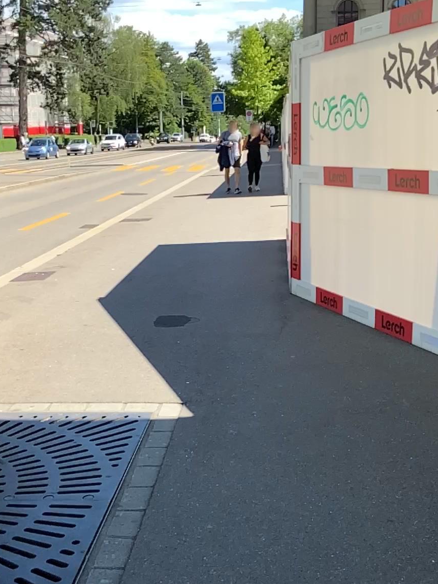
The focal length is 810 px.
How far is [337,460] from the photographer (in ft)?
11.6

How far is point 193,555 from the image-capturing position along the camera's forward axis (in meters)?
2.78

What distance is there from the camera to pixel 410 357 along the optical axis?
4.99 m

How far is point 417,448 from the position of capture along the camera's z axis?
362 centimetres

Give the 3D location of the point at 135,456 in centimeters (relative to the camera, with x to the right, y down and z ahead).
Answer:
(-38, 76, 373)

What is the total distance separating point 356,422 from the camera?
3976 millimetres

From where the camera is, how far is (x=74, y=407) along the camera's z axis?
4367 millimetres

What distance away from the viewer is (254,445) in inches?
148

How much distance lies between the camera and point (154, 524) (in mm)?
3021

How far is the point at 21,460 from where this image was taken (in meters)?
3.74
